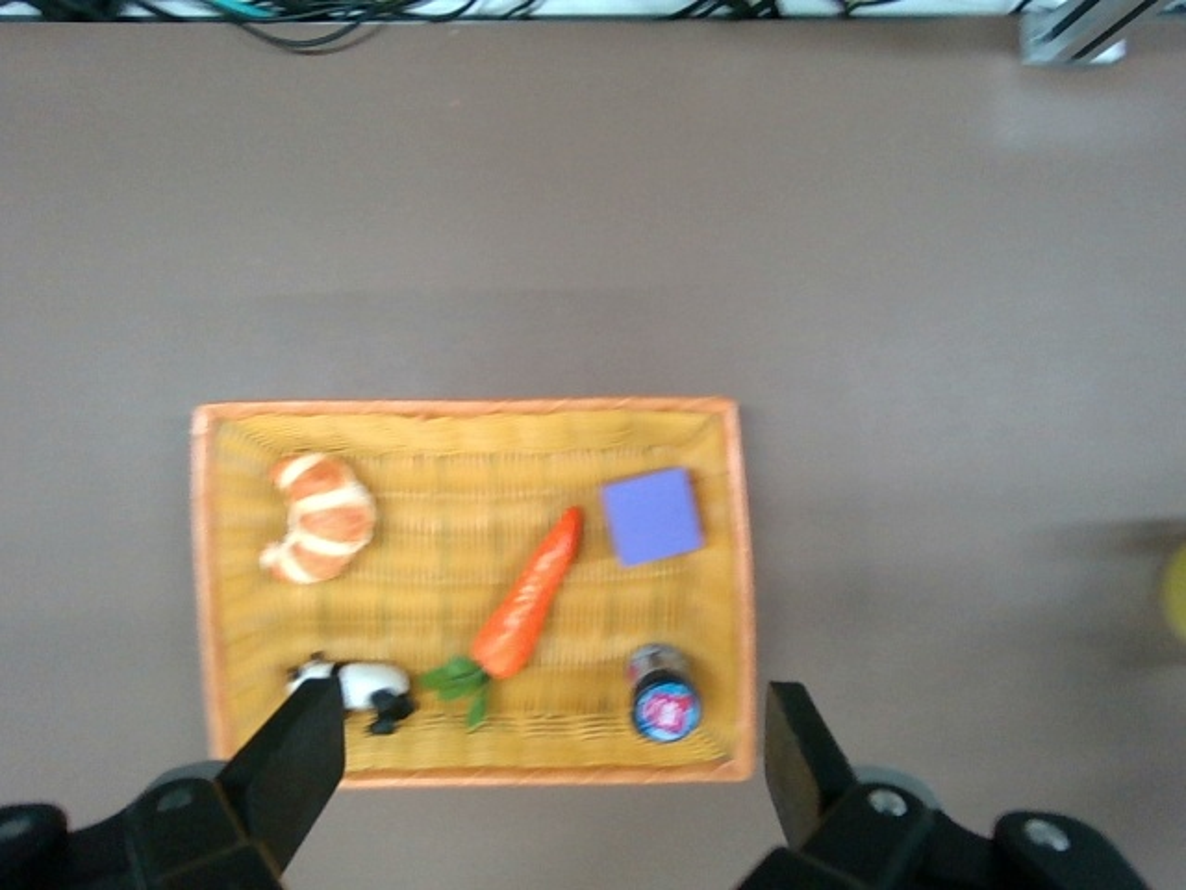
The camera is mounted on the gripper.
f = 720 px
Fingers open to 0.1 meters. Is the basket near (x=471, y=481) narrow enough for them? Answer yes or no. No
Relative to the basket near (x=471, y=481), how far left/right, up/down and forward/back is the croissant near (x=330, y=505), using the camera's directions? Left by 0.096 meters / down by 0.016 meters / back by 0.051 meters
Moving the carrot toward the croissant: up or down, as seen in the picture? Up
Toward the toy panda, does the basket near (x=471, y=481) need to move up or down in the image? Down
Assuming the camera doesn't move, which way should the toy panda be pushed sideways so it sits in the horizontal centre of the image? Right
